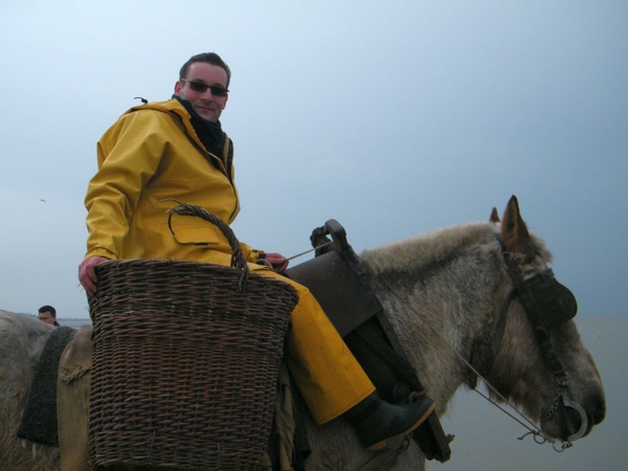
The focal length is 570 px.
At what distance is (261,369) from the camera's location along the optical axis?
237cm

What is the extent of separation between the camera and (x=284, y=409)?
2.60 metres

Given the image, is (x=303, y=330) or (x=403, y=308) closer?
(x=303, y=330)

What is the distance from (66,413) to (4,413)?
0.29m

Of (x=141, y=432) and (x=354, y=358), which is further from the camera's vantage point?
(x=354, y=358)

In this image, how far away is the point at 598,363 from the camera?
17.7 meters

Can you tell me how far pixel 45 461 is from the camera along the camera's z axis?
2529 millimetres

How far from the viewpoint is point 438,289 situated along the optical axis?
10.5ft

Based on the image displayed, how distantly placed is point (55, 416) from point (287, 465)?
105 centimetres

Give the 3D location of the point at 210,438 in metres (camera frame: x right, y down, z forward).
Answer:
(-0.40, 0.79, 2.23)

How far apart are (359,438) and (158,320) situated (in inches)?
46.9

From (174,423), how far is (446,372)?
5.07ft

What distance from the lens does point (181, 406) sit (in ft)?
7.23

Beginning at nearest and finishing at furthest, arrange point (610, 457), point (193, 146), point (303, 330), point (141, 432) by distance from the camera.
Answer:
point (141, 432)
point (303, 330)
point (193, 146)
point (610, 457)

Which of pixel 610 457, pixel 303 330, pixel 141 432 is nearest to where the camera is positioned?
pixel 141 432

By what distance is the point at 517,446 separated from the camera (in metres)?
8.78

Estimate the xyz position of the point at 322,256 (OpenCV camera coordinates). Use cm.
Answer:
(5, 12, 308)

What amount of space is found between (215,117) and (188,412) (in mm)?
1838

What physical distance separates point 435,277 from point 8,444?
225cm

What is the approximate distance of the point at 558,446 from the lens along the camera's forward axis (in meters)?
8.82

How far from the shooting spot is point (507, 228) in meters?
3.21

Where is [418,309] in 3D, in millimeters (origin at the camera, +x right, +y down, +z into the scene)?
(568, 402, 3123)

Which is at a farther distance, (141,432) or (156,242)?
(156,242)
